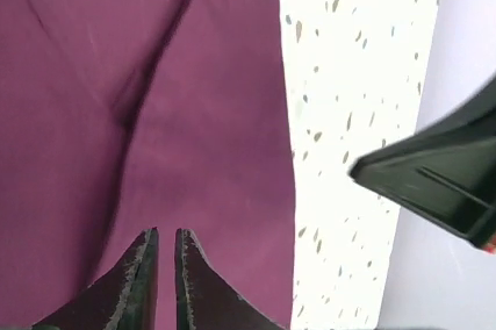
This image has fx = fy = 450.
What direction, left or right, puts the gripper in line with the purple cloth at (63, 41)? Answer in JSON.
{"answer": "left"}
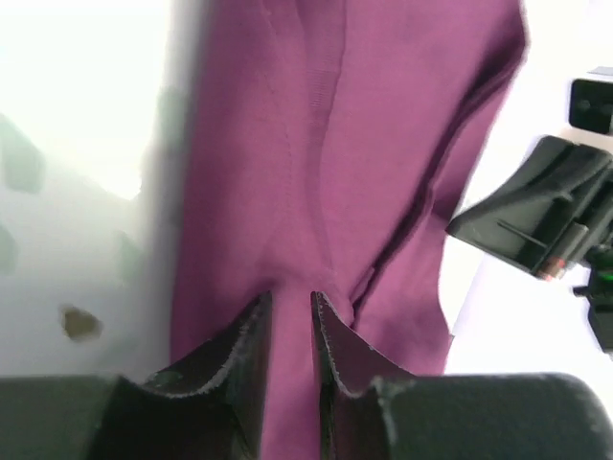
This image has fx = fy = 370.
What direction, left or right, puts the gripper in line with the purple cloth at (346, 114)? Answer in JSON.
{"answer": "right"}
